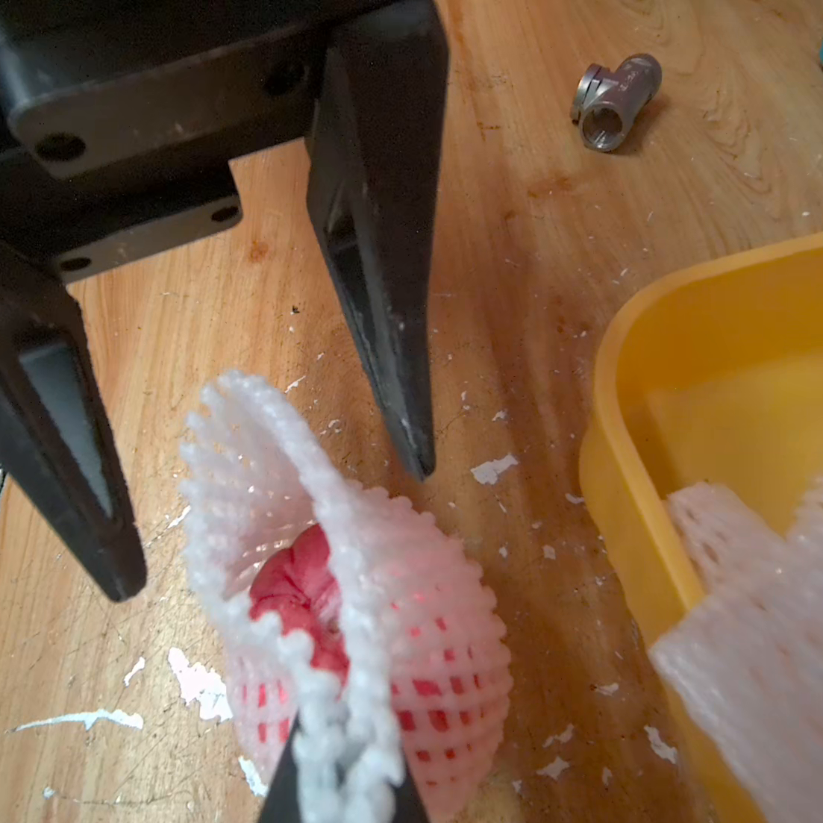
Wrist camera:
the yellow tray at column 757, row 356 alignment move from the gripper's centerline = right 0.18 m; up 0.02 m
the small metal fitting gripper-relative location = right 0.16 m; up 0.13 m; forward 0.30 m
remaining end effector advance to the yellow tray = 0.15 m
